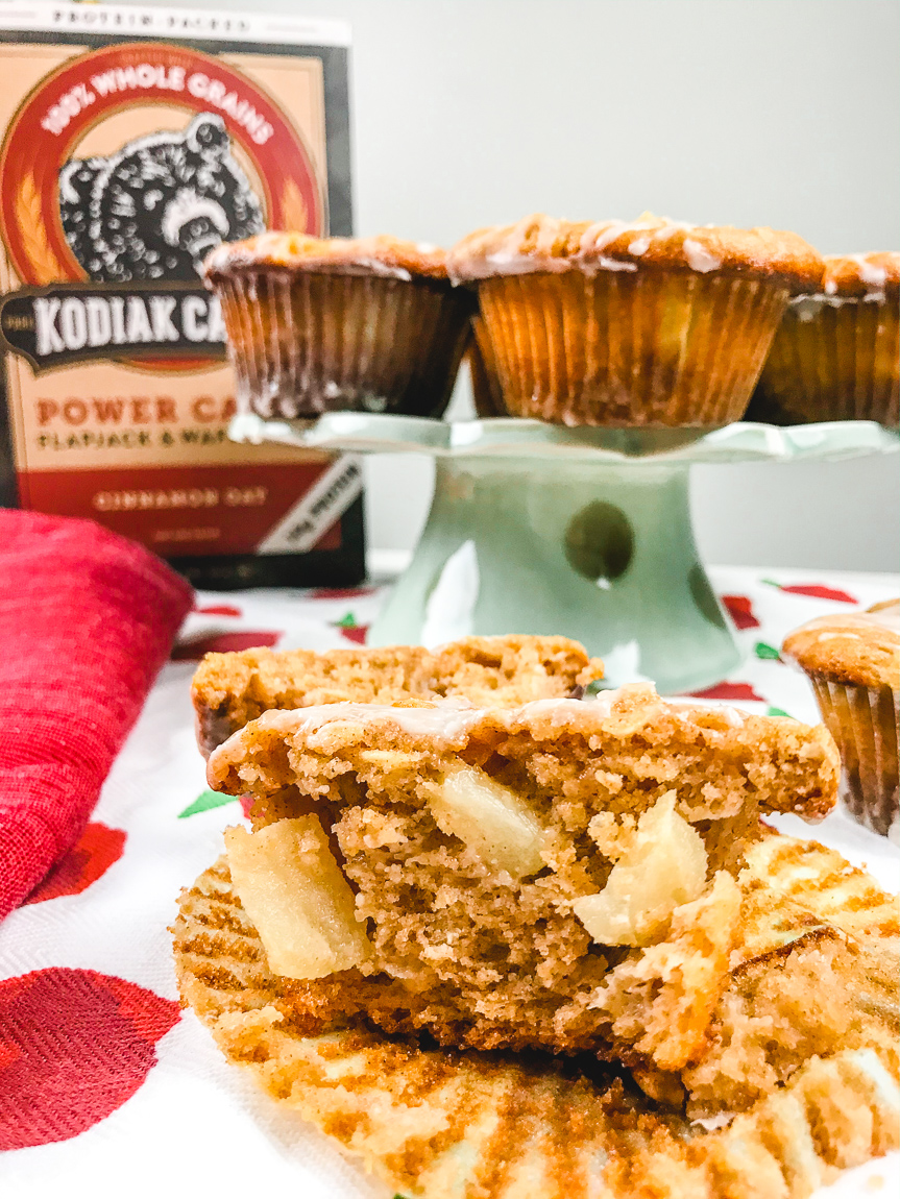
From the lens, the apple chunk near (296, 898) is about 0.166 metres away.
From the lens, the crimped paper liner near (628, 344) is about 0.264 metres away.
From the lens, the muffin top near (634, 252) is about 0.251 metres away.
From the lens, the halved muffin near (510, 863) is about 0.162 metres away.
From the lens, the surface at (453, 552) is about 0.319 metres away.
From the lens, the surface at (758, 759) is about 0.162 metres away.
